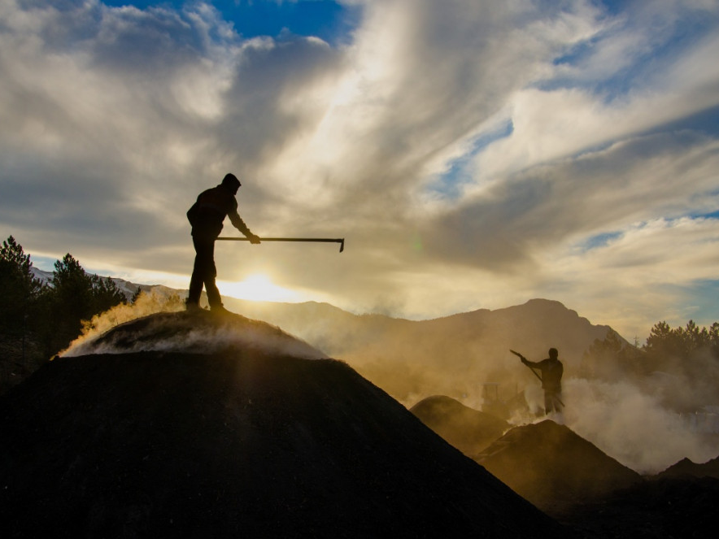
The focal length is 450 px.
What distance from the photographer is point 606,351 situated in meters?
80.1

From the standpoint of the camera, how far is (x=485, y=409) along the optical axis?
40.8 metres

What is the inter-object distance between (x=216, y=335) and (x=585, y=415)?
909 inches

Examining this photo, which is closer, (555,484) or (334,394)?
(334,394)

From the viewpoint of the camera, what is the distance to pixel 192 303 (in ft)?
28.4

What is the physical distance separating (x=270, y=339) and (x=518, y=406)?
135 ft

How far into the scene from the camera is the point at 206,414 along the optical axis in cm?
656

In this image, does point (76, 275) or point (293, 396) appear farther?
point (76, 275)

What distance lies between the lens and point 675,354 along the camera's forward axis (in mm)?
77100

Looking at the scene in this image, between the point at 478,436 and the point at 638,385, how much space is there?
39.4 metres

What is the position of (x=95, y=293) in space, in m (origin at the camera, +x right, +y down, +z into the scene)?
(-23.05, 2.06, 39.10)

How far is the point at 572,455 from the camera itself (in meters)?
16.7

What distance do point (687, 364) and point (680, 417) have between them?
5065 centimetres

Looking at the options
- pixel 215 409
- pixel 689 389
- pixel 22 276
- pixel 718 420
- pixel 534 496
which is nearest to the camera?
pixel 215 409

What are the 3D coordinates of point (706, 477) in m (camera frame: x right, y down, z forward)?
(9.83, 5.91, 13.06)

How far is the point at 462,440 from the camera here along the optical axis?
2311 cm

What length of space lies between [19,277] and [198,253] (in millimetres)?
37599

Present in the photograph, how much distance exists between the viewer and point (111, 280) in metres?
42.4

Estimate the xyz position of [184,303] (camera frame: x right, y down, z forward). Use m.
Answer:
(-3.75, 0.73, 9.60)

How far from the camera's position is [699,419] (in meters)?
31.9

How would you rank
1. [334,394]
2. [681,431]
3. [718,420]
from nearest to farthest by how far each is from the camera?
1. [334,394]
2. [681,431]
3. [718,420]

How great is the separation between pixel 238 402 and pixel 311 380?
1657mm

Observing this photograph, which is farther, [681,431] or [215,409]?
[681,431]
